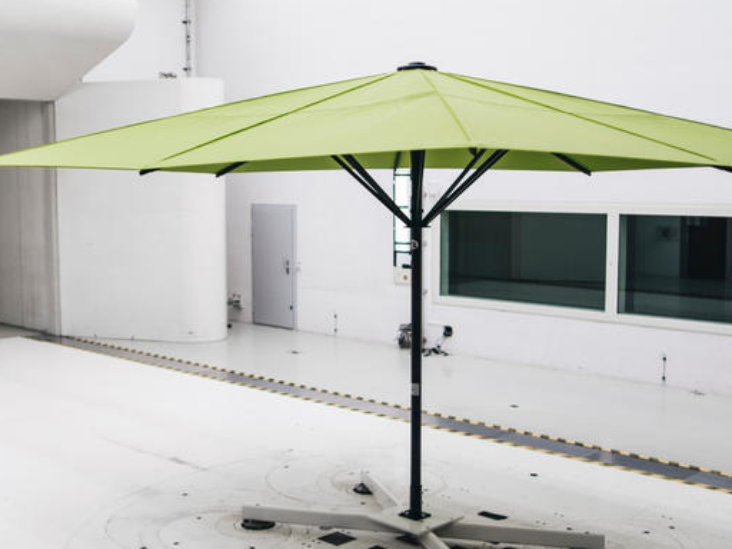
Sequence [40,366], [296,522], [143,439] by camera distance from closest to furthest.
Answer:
1. [296,522]
2. [143,439]
3. [40,366]

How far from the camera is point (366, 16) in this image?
1287cm

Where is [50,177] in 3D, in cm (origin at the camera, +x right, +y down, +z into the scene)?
(-442, -135, 1305)

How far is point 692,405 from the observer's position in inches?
370

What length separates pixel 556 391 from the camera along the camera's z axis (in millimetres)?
10033

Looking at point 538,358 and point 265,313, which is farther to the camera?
point 265,313

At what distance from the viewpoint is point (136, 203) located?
513 inches

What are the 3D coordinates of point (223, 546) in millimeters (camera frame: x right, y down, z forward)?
(-869, 1662, 5694)

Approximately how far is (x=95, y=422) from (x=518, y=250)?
6.24 metres

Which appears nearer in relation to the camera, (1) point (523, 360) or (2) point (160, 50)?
(1) point (523, 360)

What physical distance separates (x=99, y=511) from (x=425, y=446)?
283 cm

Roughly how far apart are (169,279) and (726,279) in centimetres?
720

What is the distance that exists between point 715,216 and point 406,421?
12.9 ft

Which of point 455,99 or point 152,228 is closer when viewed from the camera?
point 455,99

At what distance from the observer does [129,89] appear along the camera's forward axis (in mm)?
12877

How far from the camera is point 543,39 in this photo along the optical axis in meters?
11.0

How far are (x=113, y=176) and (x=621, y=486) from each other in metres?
8.62

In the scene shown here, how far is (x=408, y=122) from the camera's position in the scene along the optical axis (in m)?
4.01

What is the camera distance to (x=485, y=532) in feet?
18.4

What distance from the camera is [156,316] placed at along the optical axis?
13.1 metres

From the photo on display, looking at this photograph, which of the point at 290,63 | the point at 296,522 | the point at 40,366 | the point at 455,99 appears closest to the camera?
the point at 455,99

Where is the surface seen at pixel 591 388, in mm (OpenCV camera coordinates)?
(2408, 1221, 10156)

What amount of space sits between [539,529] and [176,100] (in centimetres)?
885
